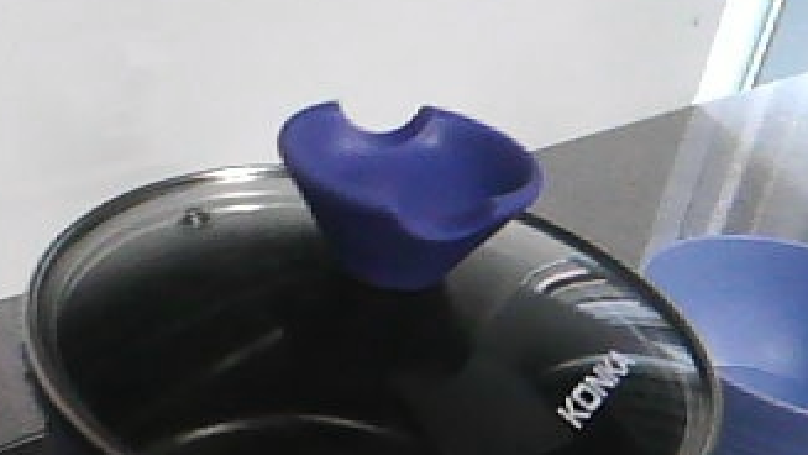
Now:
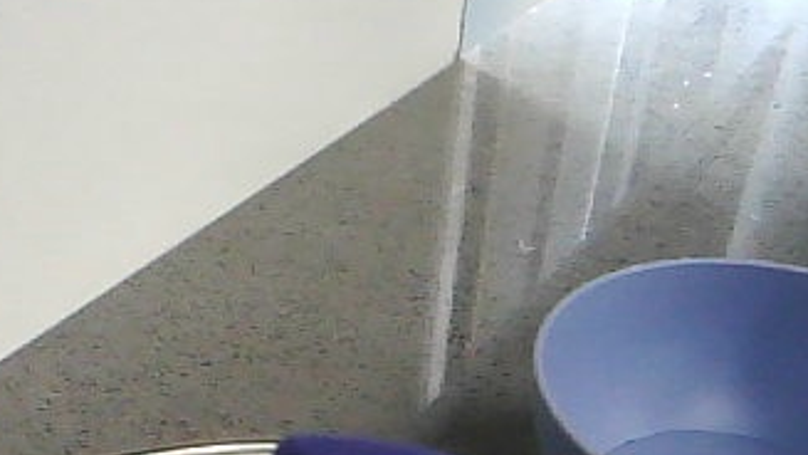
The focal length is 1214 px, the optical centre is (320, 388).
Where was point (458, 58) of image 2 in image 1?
[693, 103]
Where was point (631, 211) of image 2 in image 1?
[791, 237]
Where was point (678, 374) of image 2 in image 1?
[763, 329]
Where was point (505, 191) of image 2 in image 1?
[692, 202]
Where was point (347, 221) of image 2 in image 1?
[557, 193]
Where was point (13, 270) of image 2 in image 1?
hidden
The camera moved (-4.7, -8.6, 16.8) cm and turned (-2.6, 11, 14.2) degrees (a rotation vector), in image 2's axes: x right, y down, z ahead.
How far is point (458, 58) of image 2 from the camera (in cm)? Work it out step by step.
Match in image 1: (693, 103)
Lens distortion: small
Without the rotation = (693, 103) rotated by (2.6, -11, -14.2) degrees = (370, 2)
Parallax in x = 370 - 458 = -88 px
Pixels from centre = 370 - 320 = 50 px
Depth = (focal length * move right - pixels from centre * move ahead) / parallax = (1214 * (-4.7) - 50 * 16.8) / (-88) = (-5705.8 - 840) / (-88) = -6545.8 / (-88) = 74.4 cm
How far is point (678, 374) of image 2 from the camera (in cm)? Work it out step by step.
Match in image 1: (763, 329)
Lens distortion: small
Without the rotation = (763, 329) rotated by (2.6, -11, -14.2) degrees = (484, 204)
Parallax in x = 484 - 678 = -194 px
Pixels from centre = 484 - 320 = 164 px
Depth = (focal length * move right - pixels from centre * move ahead) / parallax = (1214 * (-4.7) - 164 * 16.8) / (-194) = (-5705.8 - 2755.2) / (-194) = -8461 / (-194) = 43.6 cm
